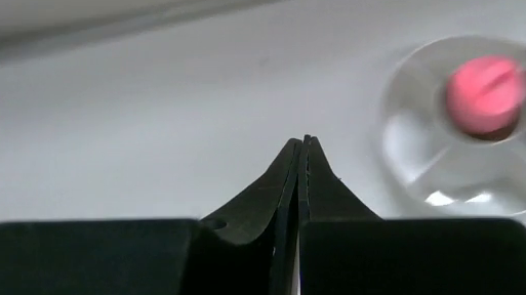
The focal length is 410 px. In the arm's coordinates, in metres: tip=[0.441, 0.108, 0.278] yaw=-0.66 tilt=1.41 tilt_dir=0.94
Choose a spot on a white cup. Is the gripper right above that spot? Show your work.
White cup: pixel (419, 153)
Where the gripper would land: (373, 255)
Gap right in the picture ≈ 0.053 m
Gap up in the picture ≈ 0.092 m
Picture right, in the arm's axes = (cos(yaw), sin(yaw)) = (cos(-0.66), sin(-0.66)) = (0.790, -0.613)
Picture up, in the arm's axes = (-sin(yaw), cos(yaw)) = (0.613, 0.790)
Move = gap right × picture right + gap up × picture up = 0.053 × (0.790, -0.613) + 0.092 × (0.613, 0.790) = (0.098, 0.040) m
New position = tip + move = (0.441, 0.108) + (0.098, 0.040) = (0.539, 0.148) m
Distance to move = √(0.098² + 0.040²) = 0.106 m
Lined up (within 0.02 m)? 0.106 ≥ 0.02, so no
